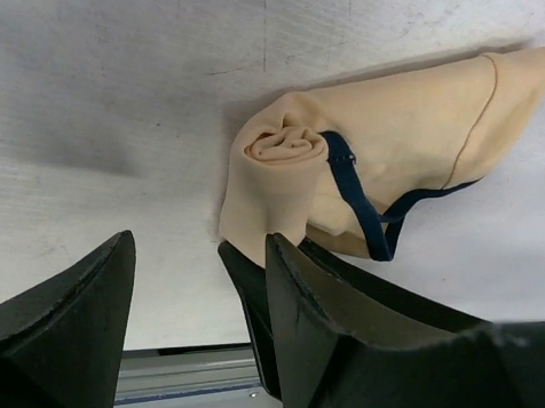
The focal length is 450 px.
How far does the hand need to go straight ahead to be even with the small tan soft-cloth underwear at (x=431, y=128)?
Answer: 0.049m along the approach axis.
